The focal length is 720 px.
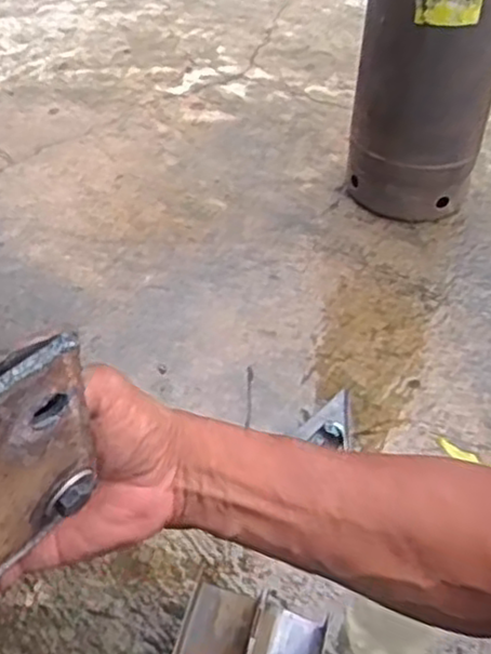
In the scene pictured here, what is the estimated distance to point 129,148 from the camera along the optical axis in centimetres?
156.0

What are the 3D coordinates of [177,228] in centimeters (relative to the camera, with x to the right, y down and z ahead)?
(-13.0, -19.0, 137.7)

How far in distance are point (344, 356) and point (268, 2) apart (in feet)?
4.633

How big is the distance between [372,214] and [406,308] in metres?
0.233

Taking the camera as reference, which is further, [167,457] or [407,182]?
[407,182]

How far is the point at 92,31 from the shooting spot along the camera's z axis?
197.8cm

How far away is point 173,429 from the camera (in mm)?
391

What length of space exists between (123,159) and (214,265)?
396 millimetres

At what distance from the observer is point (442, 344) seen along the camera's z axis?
3.859 ft

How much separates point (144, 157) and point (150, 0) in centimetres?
88.7

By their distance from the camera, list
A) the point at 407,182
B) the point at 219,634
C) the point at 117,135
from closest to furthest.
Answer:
the point at 219,634, the point at 407,182, the point at 117,135

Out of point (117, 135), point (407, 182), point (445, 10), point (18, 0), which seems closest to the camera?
point (445, 10)

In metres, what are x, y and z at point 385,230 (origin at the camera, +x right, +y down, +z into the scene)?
(0.260, -0.181, 1.355)

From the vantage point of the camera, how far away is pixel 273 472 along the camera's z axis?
0.416m

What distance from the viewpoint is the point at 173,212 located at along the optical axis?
4.636ft

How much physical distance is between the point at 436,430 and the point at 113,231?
2.236 feet

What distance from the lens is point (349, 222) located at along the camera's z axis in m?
1.382

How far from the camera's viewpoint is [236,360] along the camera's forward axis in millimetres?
1145

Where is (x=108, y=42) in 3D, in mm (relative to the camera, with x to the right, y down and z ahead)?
(-386, -802, 1941)

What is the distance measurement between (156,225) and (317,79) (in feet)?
2.190

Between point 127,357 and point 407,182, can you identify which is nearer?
point 127,357

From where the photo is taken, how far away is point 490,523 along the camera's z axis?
0.413 metres

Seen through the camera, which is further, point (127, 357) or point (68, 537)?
point (127, 357)
